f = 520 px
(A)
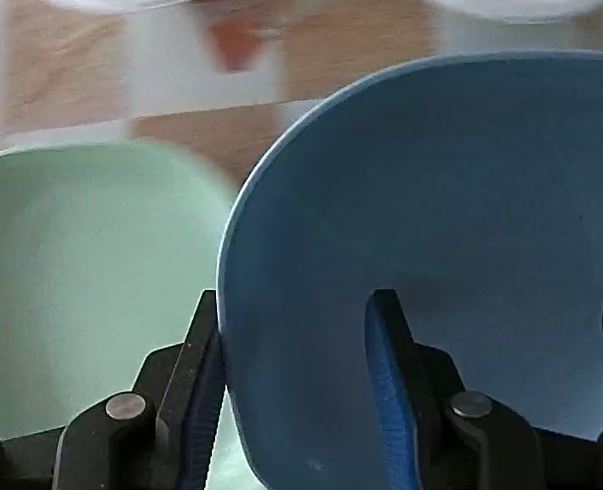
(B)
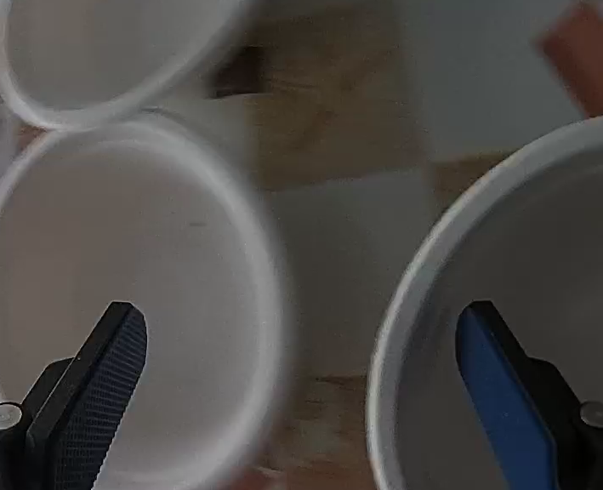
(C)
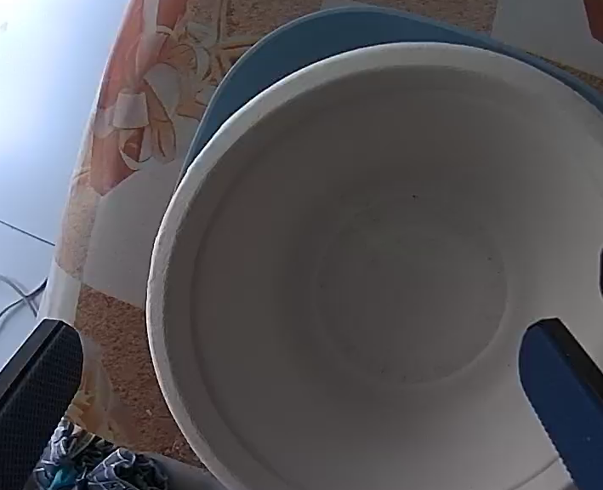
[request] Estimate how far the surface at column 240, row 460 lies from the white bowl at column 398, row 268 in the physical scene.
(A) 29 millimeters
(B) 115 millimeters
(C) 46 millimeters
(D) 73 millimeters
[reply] D
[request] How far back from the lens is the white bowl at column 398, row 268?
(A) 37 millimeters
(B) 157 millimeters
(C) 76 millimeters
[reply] B
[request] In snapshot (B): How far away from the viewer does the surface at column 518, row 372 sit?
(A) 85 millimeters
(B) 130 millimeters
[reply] A
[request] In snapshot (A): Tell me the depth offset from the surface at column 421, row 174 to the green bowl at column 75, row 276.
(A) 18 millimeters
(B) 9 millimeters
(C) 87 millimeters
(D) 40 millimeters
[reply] C
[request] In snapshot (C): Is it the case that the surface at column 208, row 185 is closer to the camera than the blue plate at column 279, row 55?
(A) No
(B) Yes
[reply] B
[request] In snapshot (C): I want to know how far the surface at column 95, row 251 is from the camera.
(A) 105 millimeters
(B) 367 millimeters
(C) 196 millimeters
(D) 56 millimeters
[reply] C
